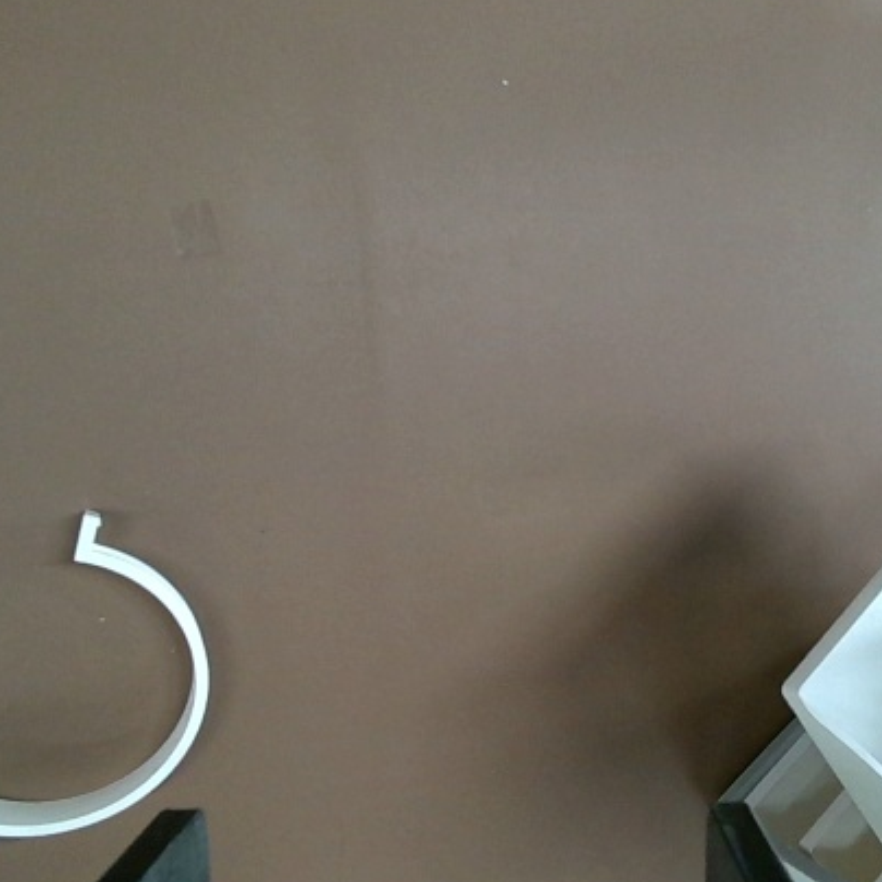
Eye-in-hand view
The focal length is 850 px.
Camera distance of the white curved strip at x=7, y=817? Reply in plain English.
Along the camera's viewing axis, the white curved strip at x=7, y=817 is 18 inches out.
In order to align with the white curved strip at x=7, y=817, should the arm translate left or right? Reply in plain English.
From the hand's current position, the white curved strip at x=7, y=817 is to the left.
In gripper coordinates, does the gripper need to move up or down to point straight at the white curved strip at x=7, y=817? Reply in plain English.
For pointing at the white curved strip at x=7, y=817, the required vertical shift in the gripper's own frame is down.
